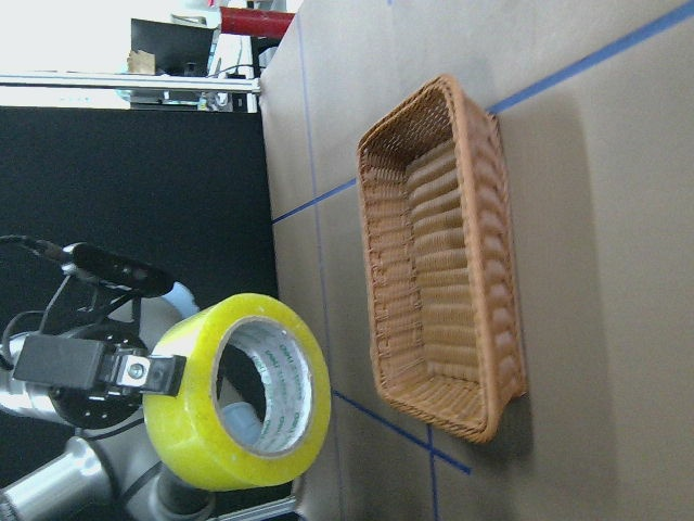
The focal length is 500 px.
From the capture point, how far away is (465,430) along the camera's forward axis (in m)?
0.487

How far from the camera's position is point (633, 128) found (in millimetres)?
366

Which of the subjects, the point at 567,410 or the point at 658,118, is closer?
the point at 658,118

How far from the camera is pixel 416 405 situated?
581 mm

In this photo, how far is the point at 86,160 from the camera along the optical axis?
4.273 feet

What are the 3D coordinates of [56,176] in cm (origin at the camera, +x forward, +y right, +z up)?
(127.6, -74.3, 21.0)

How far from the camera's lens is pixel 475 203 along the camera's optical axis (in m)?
0.450

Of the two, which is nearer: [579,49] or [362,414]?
[579,49]

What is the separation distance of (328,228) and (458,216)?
0.474m

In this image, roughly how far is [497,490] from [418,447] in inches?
7.19

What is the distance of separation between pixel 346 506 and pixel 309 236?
1.891 ft

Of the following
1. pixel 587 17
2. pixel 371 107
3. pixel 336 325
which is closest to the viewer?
pixel 587 17

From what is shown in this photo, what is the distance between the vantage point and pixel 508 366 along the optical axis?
47.9 cm

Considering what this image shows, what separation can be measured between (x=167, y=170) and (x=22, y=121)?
0.360 m

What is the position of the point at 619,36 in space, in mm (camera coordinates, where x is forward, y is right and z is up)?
(369, 201, 164)

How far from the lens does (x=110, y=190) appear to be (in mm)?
1320

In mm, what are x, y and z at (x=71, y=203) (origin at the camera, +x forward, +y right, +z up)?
(1286, -712, 142)

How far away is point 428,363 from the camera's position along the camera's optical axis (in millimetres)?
650

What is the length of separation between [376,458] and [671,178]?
2.254ft

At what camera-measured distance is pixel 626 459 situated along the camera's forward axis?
0.397m

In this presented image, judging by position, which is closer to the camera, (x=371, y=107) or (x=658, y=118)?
(x=658, y=118)

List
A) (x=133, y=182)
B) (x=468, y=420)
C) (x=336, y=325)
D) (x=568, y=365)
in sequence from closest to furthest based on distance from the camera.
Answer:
1. (x=568, y=365)
2. (x=468, y=420)
3. (x=336, y=325)
4. (x=133, y=182)

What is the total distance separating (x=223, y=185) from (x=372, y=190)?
86.0 cm
